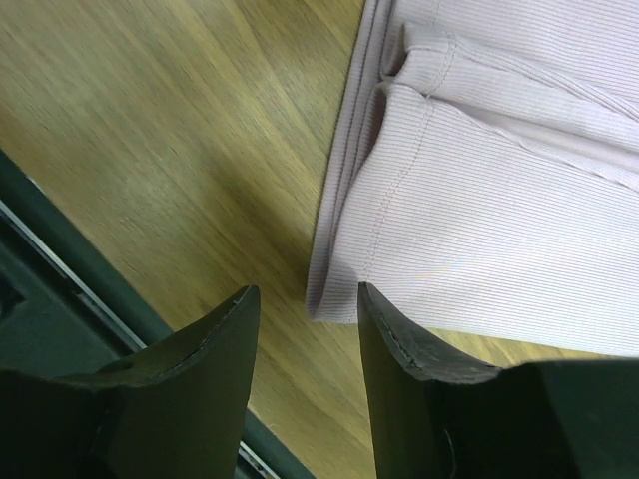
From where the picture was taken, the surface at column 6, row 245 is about 14.5 cm away.
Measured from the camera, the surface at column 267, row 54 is 14.5 cm away.
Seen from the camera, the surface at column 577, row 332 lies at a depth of 19.9 cm.
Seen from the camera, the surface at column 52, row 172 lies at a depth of 14.2 cm.
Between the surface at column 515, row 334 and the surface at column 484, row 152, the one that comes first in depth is the surface at column 484, row 152.
